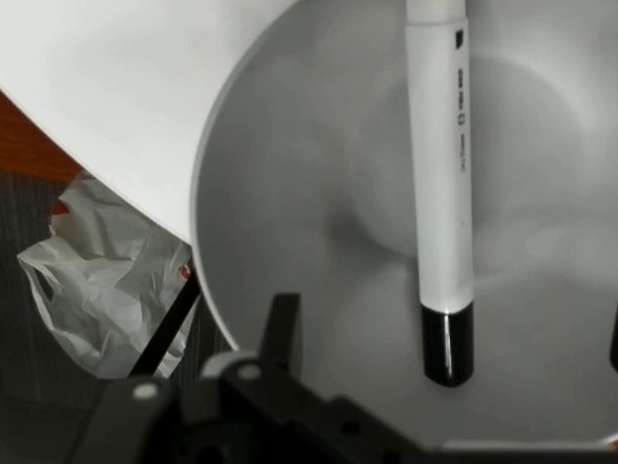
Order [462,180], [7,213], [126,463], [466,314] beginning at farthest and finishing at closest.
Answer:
[7,213], [466,314], [462,180], [126,463]

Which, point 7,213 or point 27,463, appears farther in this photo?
point 27,463

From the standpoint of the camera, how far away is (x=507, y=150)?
8.66 inches

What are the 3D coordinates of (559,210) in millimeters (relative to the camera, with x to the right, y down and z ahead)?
(100, -9, 227)

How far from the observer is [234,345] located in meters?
0.195

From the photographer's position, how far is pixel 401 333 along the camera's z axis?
9.30 inches

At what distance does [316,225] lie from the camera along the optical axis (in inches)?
9.01

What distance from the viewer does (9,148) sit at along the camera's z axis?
1.117 m

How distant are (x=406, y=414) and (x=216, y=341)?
3.655 ft

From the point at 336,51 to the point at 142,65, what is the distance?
8.3 centimetres

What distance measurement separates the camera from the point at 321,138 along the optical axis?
0.706ft

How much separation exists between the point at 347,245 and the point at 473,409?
8.2 centimetres

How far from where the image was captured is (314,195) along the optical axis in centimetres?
22.4

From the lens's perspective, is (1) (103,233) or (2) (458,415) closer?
(2) (458,415)

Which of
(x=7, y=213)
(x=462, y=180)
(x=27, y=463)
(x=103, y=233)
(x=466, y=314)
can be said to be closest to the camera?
(x=462, y=180)

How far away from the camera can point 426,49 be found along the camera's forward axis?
18.0 centimetres

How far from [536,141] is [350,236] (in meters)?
0.082

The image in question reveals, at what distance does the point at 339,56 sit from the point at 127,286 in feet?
2.693

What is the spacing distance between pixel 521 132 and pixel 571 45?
0.035 metres

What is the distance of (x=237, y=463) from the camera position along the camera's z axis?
11.6 centimetres

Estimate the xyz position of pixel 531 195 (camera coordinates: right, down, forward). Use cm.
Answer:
(8.9, -1.5, 22.7)

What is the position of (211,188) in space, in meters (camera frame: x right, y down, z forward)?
(-0.028, -0.013, 0.171)
